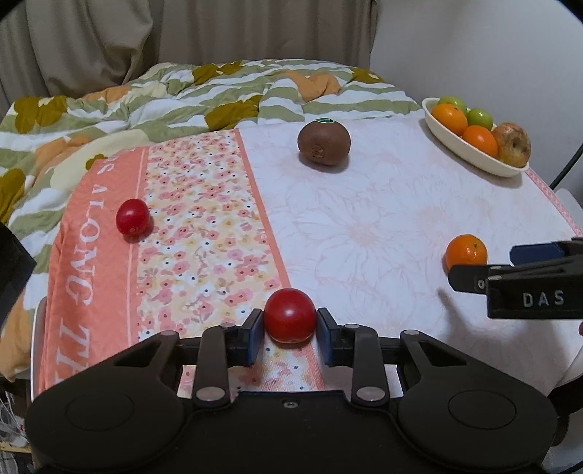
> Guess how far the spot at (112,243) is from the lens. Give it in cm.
Looks like 19.4 cm.
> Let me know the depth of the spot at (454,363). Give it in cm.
I'd estimate 7.6 cm.
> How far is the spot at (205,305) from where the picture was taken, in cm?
That's 17.2 cm.
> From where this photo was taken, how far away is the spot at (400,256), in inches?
Approximately 8.1 in.
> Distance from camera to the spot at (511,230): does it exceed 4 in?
Yes.
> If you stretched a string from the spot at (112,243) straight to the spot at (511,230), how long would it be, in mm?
approx 411 mm
